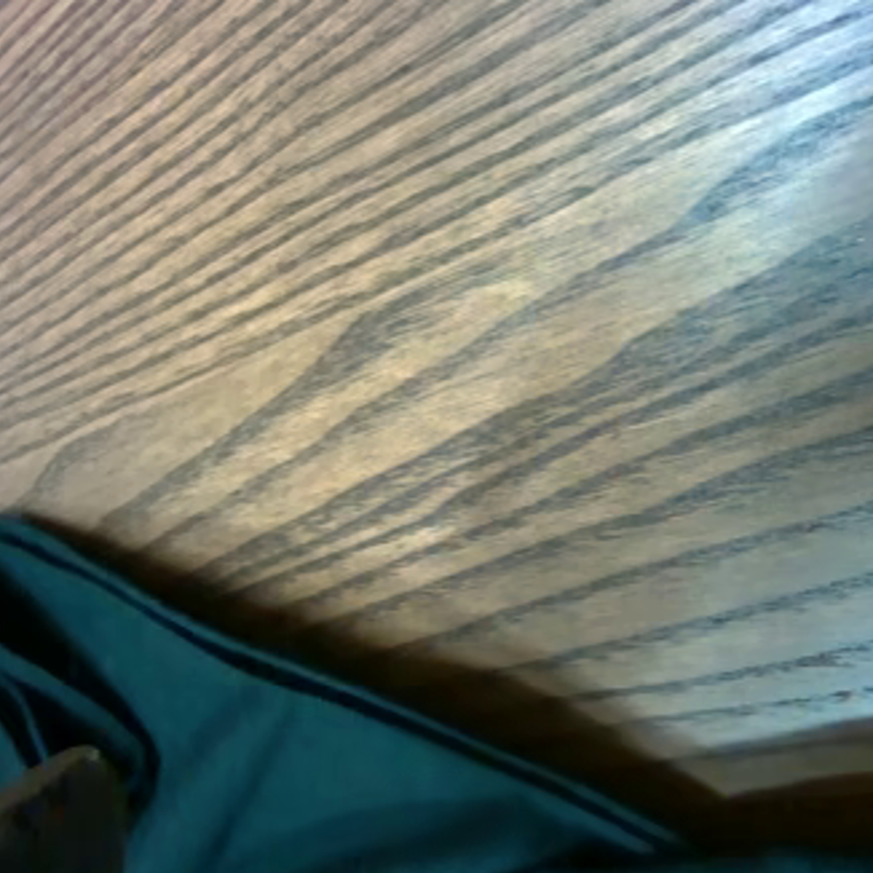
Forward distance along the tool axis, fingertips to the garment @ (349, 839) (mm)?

Around 66 millimetres

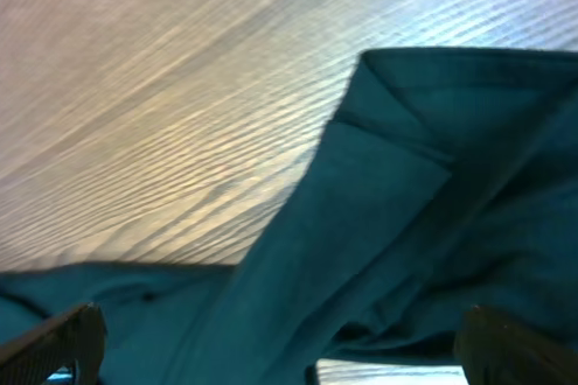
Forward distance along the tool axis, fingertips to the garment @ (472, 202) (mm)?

Around 107 millimetres

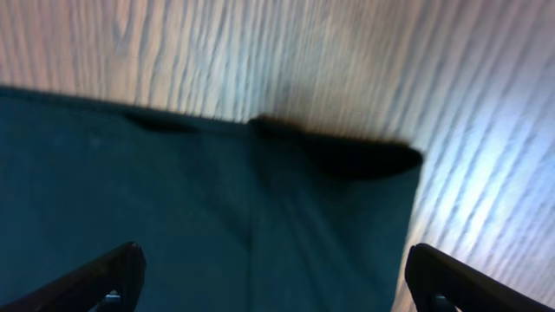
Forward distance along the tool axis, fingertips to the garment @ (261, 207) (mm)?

Around 86 millimetres

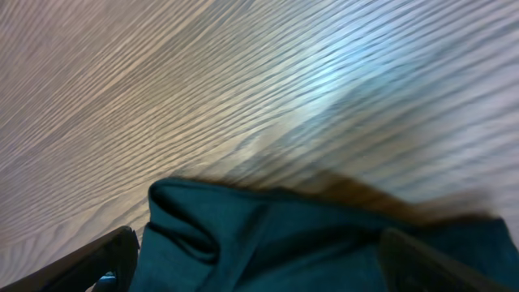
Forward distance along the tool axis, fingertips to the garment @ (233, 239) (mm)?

Around 84 millimetres

